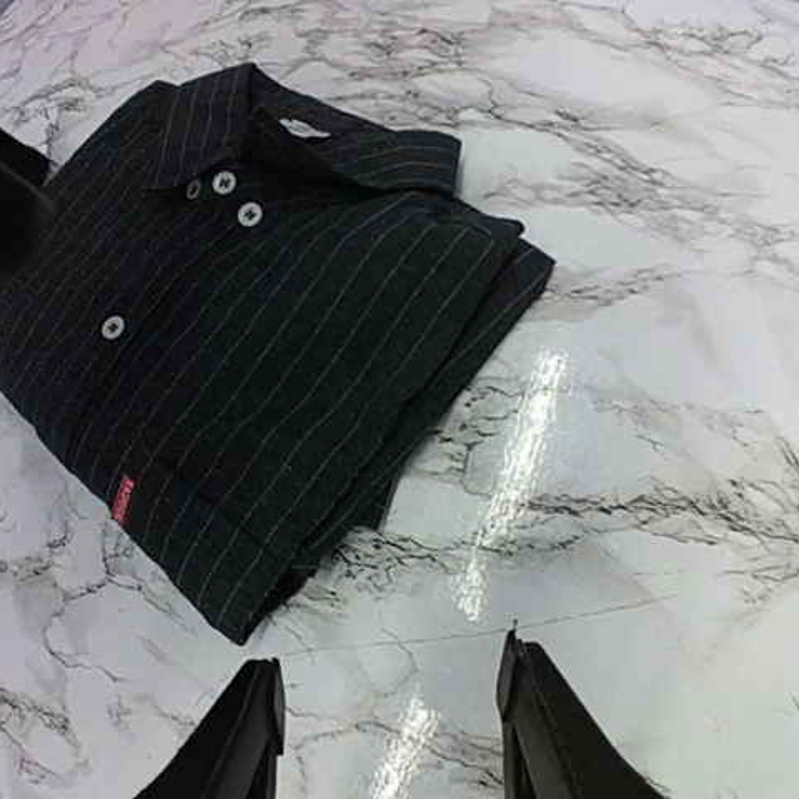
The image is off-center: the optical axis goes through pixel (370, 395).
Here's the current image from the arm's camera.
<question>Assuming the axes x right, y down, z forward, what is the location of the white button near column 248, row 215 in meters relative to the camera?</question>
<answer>(-0.055, -0.081, 0.246)</answer>
